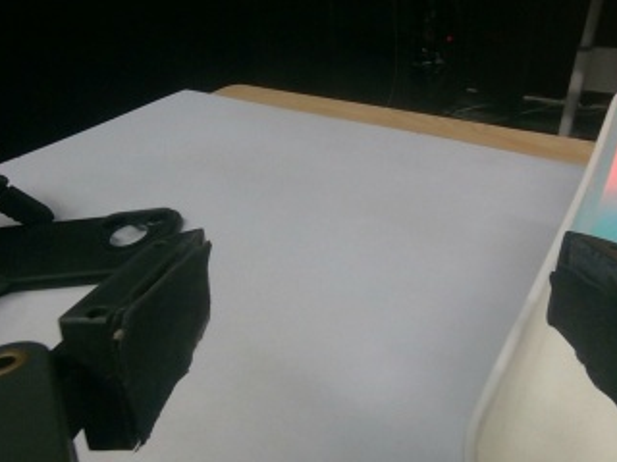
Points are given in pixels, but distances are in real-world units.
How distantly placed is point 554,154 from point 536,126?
1.552 metres

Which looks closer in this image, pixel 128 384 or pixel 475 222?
pixel 128 384

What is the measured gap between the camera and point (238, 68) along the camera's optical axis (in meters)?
1.568

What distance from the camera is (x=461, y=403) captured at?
19.8 cm

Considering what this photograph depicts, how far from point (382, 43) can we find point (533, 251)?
1361 mm

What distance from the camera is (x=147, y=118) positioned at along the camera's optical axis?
1.883 ft

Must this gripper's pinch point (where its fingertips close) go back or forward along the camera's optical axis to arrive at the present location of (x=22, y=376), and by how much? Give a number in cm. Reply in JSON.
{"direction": "back", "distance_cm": 5.2}

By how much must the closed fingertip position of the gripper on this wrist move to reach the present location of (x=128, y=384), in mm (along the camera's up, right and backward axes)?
(-15, -44, 45)

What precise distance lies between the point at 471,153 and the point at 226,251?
9.76 inches

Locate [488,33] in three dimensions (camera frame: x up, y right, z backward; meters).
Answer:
(0.821, 0.750, -1.684)

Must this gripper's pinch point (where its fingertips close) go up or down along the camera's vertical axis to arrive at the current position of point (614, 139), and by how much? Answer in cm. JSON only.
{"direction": "up", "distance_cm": 6.0}

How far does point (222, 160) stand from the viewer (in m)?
0.445

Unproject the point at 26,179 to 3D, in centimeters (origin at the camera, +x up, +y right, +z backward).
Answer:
(5.4, -29.8, -46.1)

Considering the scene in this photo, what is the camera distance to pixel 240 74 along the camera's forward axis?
1581 millimetres

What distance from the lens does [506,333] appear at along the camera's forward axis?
0.225 metres

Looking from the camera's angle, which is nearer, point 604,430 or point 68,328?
point 68,328

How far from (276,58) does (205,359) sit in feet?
4.882

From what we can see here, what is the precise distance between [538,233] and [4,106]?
1.138 meters

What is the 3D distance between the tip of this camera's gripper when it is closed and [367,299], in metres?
0.155

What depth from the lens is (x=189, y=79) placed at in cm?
141.7

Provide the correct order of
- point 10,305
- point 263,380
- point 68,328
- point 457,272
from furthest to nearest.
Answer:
1. point 10,305
2. point 457,272
3. point 263,380
4. point 68,328

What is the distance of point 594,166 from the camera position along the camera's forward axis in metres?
0.179

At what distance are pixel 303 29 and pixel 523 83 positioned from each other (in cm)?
83.7

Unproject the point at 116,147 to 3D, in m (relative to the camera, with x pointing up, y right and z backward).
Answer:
(0.098, -0.224, -0.505)

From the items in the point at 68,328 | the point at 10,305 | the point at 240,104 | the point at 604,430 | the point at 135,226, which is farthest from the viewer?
the point at 240,104

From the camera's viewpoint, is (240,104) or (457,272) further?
(240,104)

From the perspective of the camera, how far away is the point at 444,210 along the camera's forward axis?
326 millimetres
